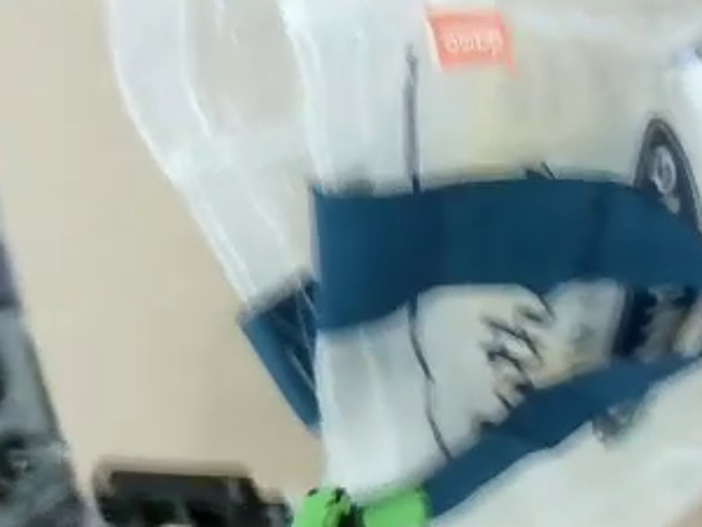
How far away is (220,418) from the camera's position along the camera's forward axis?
686mm

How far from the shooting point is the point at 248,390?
25.88 inches

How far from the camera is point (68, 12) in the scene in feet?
2.365

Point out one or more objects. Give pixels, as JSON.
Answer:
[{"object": "orange label", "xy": [467, 40]}]

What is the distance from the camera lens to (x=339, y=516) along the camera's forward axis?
0.136 m
